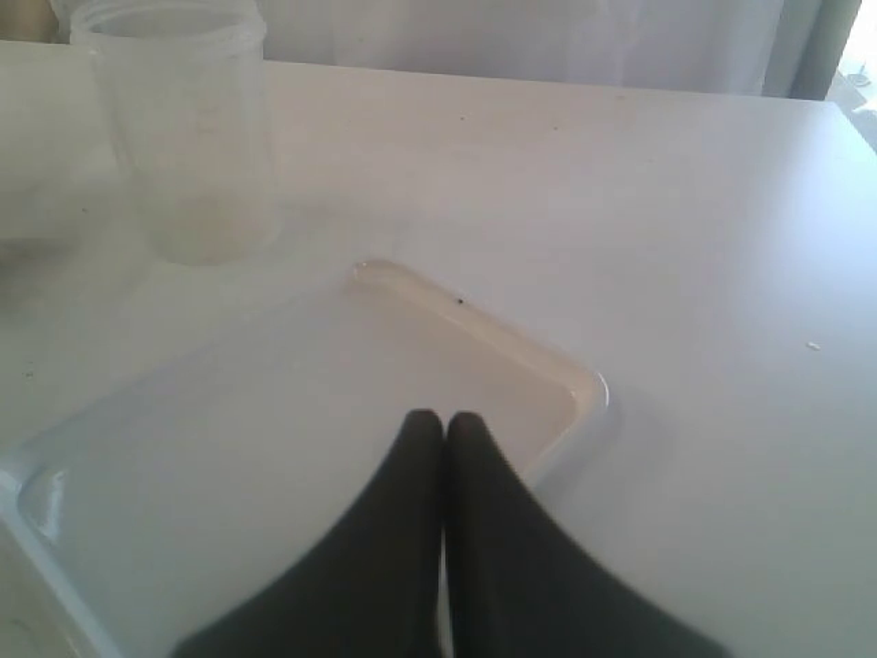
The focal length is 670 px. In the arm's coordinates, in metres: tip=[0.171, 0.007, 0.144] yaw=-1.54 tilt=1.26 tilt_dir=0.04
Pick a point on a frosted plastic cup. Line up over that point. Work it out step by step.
Frosted plastic cup: pixel (174, 62)
Where the gripper would land: below the image
Error right in the image ≈ -0.132 m
Error up in the image ≈ 0.267 m
Image right, in the arm's axes = (cos(yaw), sin(yaw)) = (cos(-1.54), sin(-1.54)) = (0.031, -1.000)
Image up, in the arm's axes = (-sin(yaw), cos(yaw)) = (1.000, 0.031)
Move = error right × image right + error up × image up = -0.132 × (0.031, -1.000) + 0.267 × (1.000, 0.031) = (0.263, 0.140) m
New position = tip + move = (0.171, 0.007) + (0.263, 0.140) = (0.434, 0.147) m
Length of the move = √(0.263² + 0.140²) = 0.298 m
Lined up before moving (within 0.02 m)? 0.298 ≥ 0.02, so no
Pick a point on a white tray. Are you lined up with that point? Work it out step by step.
White tray: pixel (162, 503)
Where the gripper would land: below the image
Error right in the image ≈ -0.117 m
Error up in the image ≈ 0.099 m
Image right, in the arm's axes = (cos(yaw), sin(yaw)) = (cos(-1.54), sin(-1.54)) = (0.031, -1.000)
Image up, in the arm's axes = (-sin(yaw), cos(yaw)) = (1.000, 0.031)
Move = error right × image right + error up × image up = -0.117 × (0.031, -1.000) + 0.099 × (1.000, 0.031) = (0.095, 0.120) m
New position = tip + move = (0.171, 0.007) + (0.095, 0.120) = (0.266, 0.127) m
Length of the move = √(0.095² + 0.120²) = 0.153 m
Lined up (within 0.02 m)? 0.153 ≥ 0.02, so no
